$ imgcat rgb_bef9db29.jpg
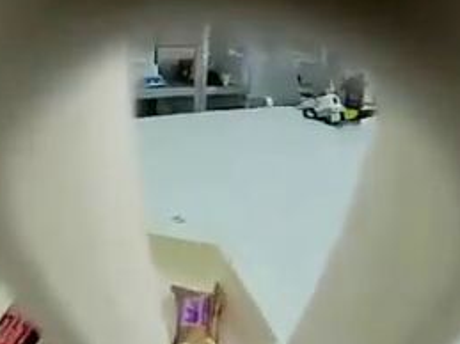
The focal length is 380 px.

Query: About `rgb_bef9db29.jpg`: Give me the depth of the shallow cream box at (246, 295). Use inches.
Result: 8.5 inches
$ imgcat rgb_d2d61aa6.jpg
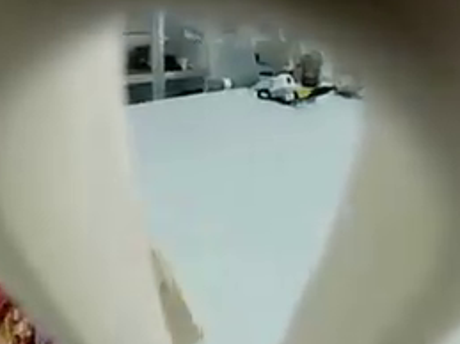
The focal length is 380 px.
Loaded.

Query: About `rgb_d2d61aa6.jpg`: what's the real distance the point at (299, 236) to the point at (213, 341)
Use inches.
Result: 6.7 inches
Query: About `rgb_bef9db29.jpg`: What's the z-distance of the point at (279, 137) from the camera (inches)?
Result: 32.2 inches
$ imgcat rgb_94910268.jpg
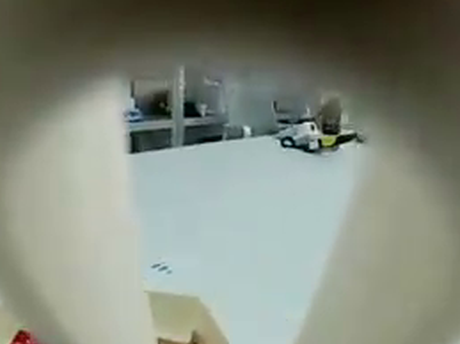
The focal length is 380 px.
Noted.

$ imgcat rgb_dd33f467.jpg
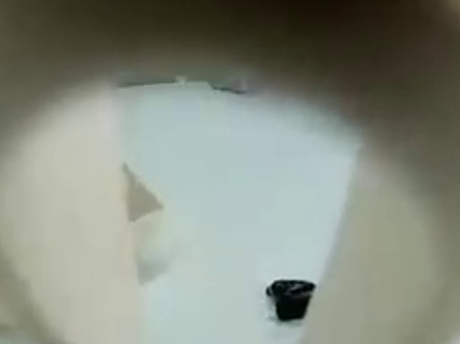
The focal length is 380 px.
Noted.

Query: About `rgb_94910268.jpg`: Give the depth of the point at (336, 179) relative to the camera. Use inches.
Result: 30.5 inches
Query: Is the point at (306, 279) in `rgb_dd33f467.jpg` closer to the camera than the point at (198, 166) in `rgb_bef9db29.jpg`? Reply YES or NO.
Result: YES
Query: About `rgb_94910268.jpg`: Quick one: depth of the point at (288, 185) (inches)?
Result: 28.5 inches
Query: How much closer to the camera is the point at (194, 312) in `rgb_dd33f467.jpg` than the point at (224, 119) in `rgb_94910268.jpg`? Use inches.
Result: 96.1 inches
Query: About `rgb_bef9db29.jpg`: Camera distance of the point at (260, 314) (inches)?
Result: 7.7 inches
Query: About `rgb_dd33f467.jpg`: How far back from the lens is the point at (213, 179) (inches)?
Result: 14.4 inches
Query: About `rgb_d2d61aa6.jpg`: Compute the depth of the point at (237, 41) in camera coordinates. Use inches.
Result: 107.0 inches
